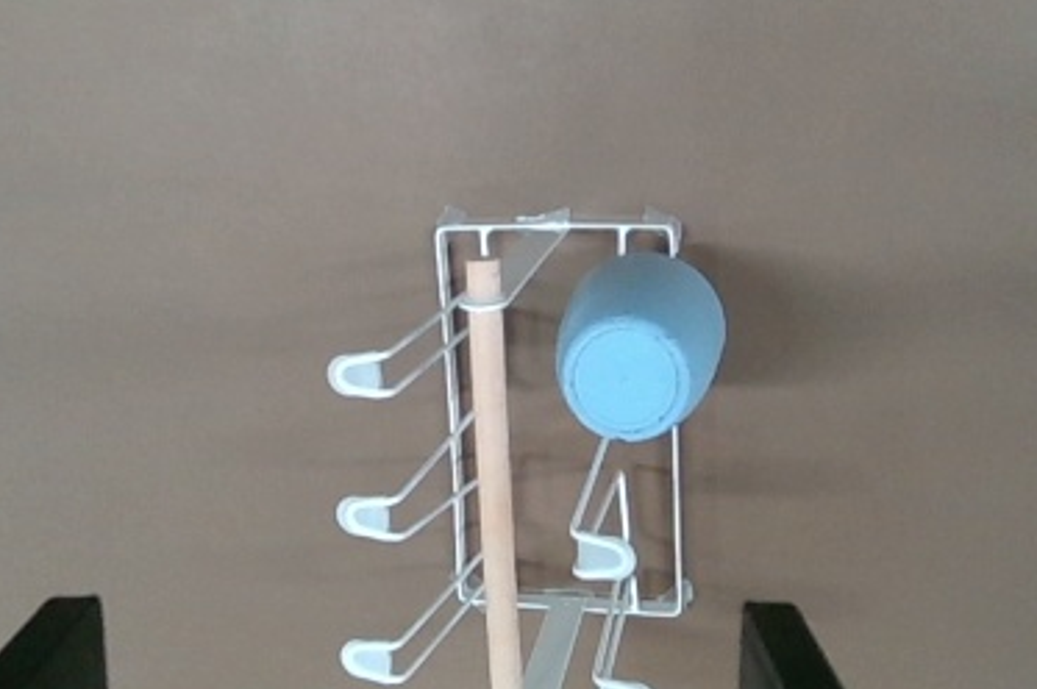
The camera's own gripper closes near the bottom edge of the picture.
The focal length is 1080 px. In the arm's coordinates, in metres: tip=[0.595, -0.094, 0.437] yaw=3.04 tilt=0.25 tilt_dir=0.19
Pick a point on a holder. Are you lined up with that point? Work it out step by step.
Holder: at (493, 526)
Where the gripper would land: (640, 283)
Gap right in the picture ≈ -0.056 m
Gap up in the picture ≈ -0.094 m
Picture right, in the arm's axes = (cos(yaw), sin(yaw)) = (cos(3.04), sin(3.04)) = (-0.995, 0.101)
Picture up, in the arm's axes = (-sin(yaw), cos(yaw)) = (-0.101, -0.995)
Move = gap right × picture right + gap up × picture up = -0.056 × (-0.995, 0.101) + (-0.094) × (-0.101, -0.995) = (0.065, 0.088) m
Goal = tip + move = (0.595, -0.094) + (0.065, 0.088) = (0.660, -0.006) m
Distance to move = √(0.065² + 0.088²) = 0.109 m
Lined up (within 0.02 m)? 0.109 ≥ 0.02, so no
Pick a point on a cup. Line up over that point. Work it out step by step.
Cup: at (640, 348)
Where the gripper would land: (640, 283)
Gap right in the picture ≈ 0.004 m
Gap up in the picture ≈ -0.019 m
Picture right, in the arm's axes = (cos(yaw), sin(yaw)) = (cos(3.04), sin(3.04)) = (-0.995, 0.101)
Picture up, in the arm's axes = (-sin(yaw), cos(yaw)) = (-0.101, -0.995)
Move = gap right × picture right + gap up × picture up = 0.004 × (-0.995, 0.101) + (-0.019) × (-0.101, -0.995) = (-0.002, 0.019) m
Goal = tip + move = (0.595, -0.094) + (-0.002, 0.019) = (0.593, -0.075) m
Distance to move = √((-0.002)² + 0.019²) = 0.019 m
Lined up before the move (within 0.02 m)? 0.019 < 0.02, so yes
